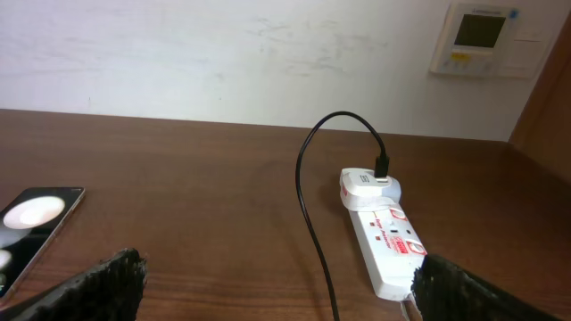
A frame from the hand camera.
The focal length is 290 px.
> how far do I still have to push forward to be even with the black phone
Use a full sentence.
For the fingertips to be even with the black phone, the arm must advance 19.3 cm.
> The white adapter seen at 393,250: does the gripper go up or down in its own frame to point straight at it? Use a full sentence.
In gripper coordinates, pointing straight at the white adapter seen at 393,250 requires the gripper to move down.
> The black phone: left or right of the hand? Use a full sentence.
Relative to the end effector, the black phone falls on the left.
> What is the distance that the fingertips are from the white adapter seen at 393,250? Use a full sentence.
The separation between the fingertips and the white adapter seen at 393,250 measures 24.3 cm.
